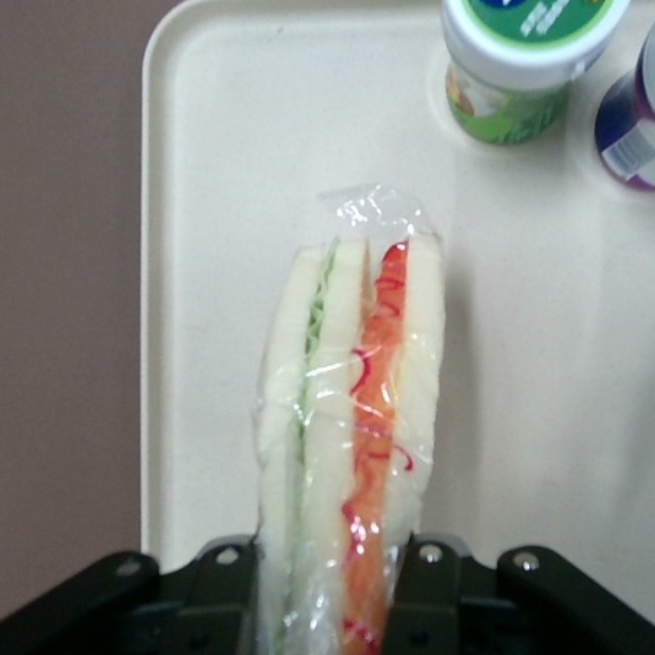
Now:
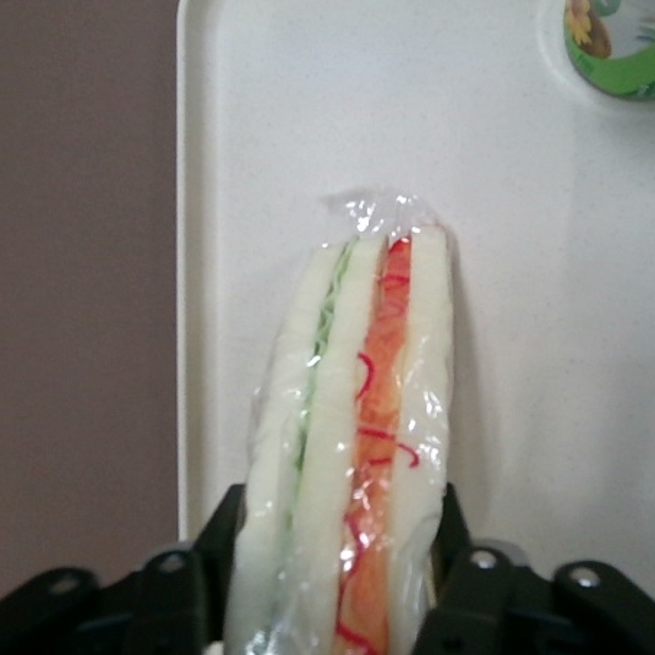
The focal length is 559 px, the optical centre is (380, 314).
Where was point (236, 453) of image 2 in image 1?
[189, 421]
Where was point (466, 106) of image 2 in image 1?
[374, 145]
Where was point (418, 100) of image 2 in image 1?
[337, 139]
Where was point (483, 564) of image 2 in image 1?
on the gripper
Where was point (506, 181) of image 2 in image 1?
[405, 203]
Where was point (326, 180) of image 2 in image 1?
[264, 199]
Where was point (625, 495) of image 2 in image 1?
[495, 444]
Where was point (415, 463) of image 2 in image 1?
moved
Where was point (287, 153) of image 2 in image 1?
[232, 178]
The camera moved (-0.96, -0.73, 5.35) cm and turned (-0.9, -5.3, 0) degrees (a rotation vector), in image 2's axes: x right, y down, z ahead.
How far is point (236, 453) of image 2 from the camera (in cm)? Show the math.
Same point in image 1: (189, 421)
Lens distortion: small
With the camera's turn undone = (189, 421) rotated by (0.9, 5.3, 0) degrees = (246, 409)
Disparity in y = 409 - 453 = -44 px
Pixels from centre = 409 - 314 = 95 px
Depth = (focal length · move down - pixels from centre · move ahead) / disparity = (559 · (-0.73) - 95 · 5.35) / (-44) = (-408.07 - 508.25) / (-44) = -916.32 / (-44) = 20.8 cm
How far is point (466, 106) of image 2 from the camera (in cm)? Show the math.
Same point in image 1: (374, 145)
Lens distortion: small
With the camera's turn undone = (374, 145) rotated by (0.9, 5.3, 0) degrees = (426, 135)
Disparity in x = 426 - 466 = -40 px
Pixels from centre = 426 - 380 = 46 px
Depth = (focal length · move right - pixels from centre · move ahead) / disparity = (559 · (-0.96) - 46 · 5.35) / (-40) = (-536.64 - 246.1) / (-40) = -782.74 / (-40) = 19.6 cm
